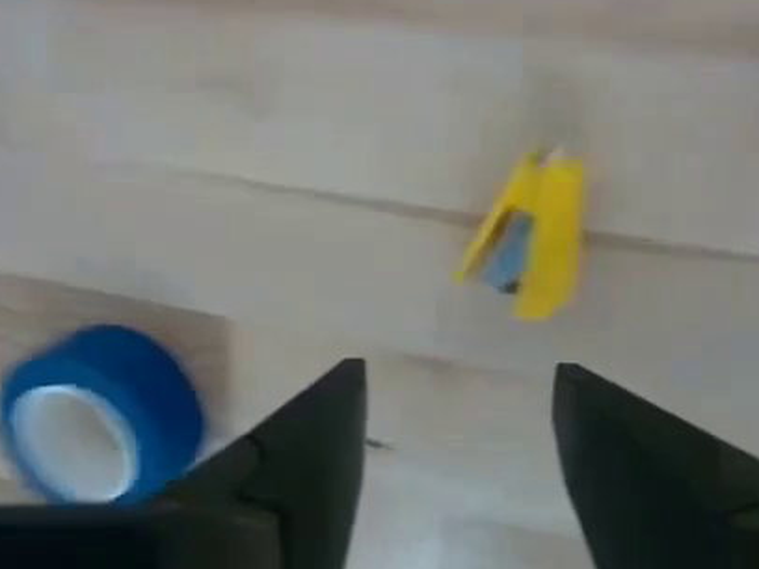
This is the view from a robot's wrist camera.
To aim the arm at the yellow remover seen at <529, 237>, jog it 20 millimeters right and 13 millimeters up.
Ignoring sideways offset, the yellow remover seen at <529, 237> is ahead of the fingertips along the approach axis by 50 millimeters.
